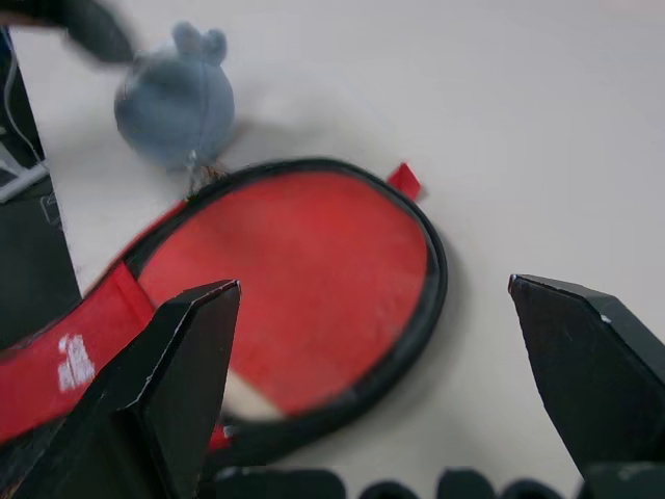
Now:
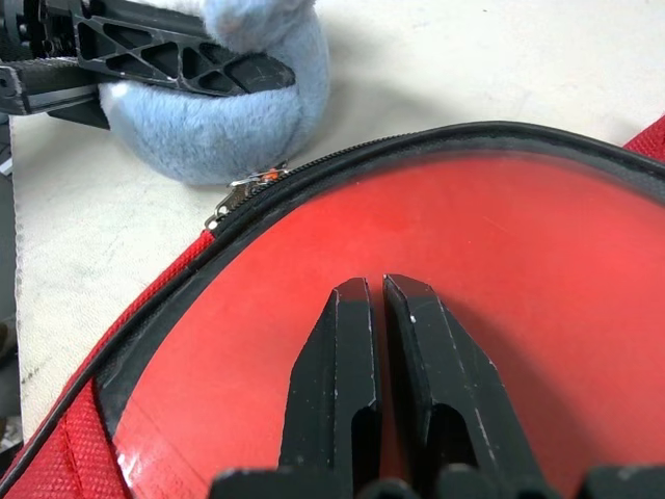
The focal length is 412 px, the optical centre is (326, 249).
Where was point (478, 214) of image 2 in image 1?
[310, 200]
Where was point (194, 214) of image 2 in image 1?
[172, 196]
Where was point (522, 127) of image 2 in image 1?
[338, 163]
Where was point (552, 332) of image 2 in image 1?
[328, 246]
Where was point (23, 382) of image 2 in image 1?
[75, 271]
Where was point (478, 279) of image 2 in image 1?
[303, 225]
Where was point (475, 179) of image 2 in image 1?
[312, 185]
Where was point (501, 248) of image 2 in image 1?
[316, 214]
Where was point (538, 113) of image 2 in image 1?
[362, 158]
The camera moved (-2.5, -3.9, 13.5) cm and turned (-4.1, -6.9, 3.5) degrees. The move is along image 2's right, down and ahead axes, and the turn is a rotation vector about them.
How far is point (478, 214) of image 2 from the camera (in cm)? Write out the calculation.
Same point in image 1: (310, 200)
Lens distortion: small
With the camera's turn undone = (310, 200) rotated by (4.1, 6.9, -3.5) degrees = (356, 169)
Disparity in x = 356 - 478 = -122 px
Pixels from centre = 356 - 326 = 30 px
Depth = (focal length × move right - pixels from centre × move ahead) / disparity = (412 × (-2.5) - 30 × 13.5) / (-122) = (-1030 - 405) / (-122) = -1435 / (-122) = 11.8 cm
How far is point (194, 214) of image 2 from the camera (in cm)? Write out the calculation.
Same point in image 1: (172, 196)
Lens distortion: small
With the camera's turn undone = (172, 196) rotated by (4.1, 6.9, -3.5) degrees = (221, 176)
Disparity in y = 176 - 214 = -38 px
Pixels from centre = 176 - 249 = -73 px
Depth = (focal length × move down - pixels from centre × move ahead) / disparity = (412 × (-3.9) - (-73) × 13.5) / (-38) = (-1606.8 - (-985.5)) / (-38) = -621.3 / (-38) = 16.3 cm
